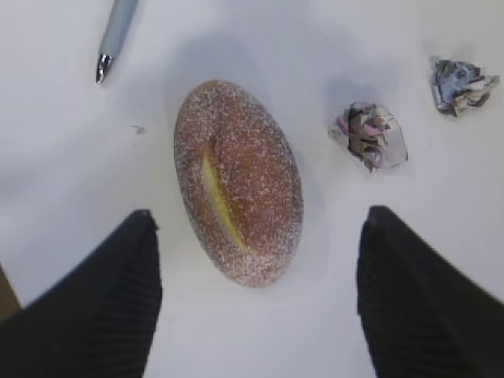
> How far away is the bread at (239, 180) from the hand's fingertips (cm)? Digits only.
14
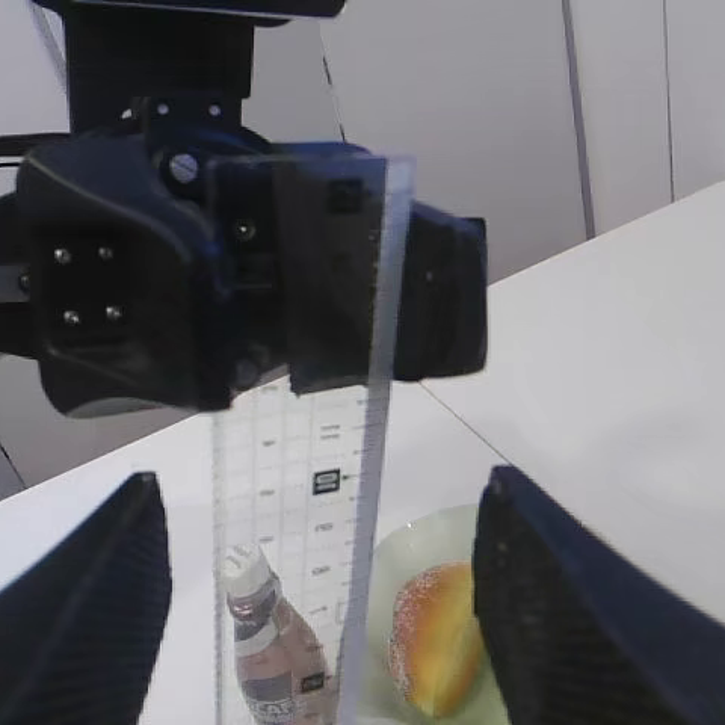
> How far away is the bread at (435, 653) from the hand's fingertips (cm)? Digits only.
41
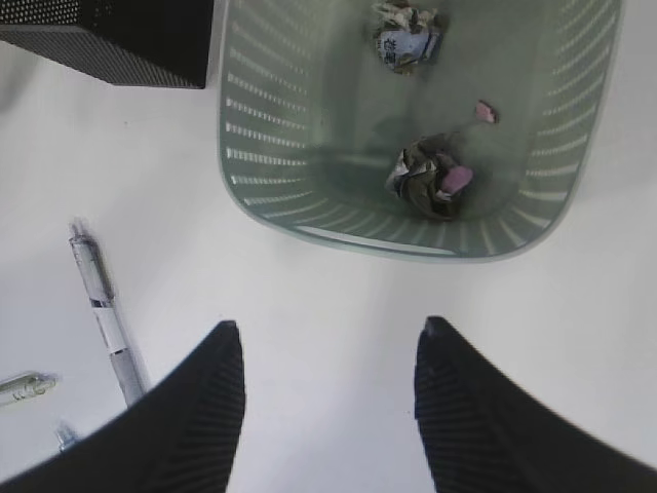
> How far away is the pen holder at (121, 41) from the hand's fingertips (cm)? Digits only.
20
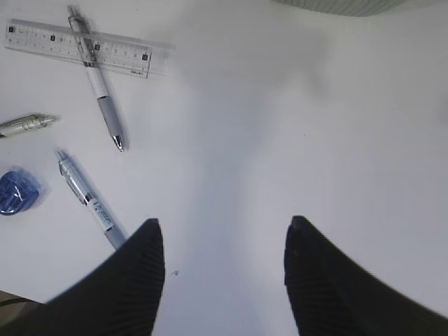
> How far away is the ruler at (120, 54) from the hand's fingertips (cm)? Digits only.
26
